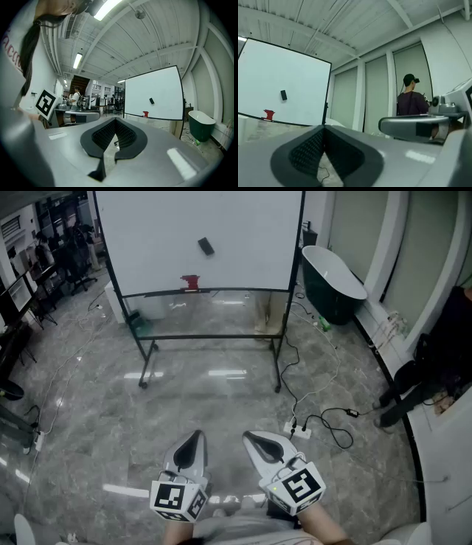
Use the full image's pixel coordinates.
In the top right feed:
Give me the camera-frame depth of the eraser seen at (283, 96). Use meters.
0.757
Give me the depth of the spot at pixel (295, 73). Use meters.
0.867
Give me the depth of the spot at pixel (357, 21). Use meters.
1.653
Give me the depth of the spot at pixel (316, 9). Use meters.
1.245
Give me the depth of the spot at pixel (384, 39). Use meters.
2.068
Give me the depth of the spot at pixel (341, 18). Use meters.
1.531
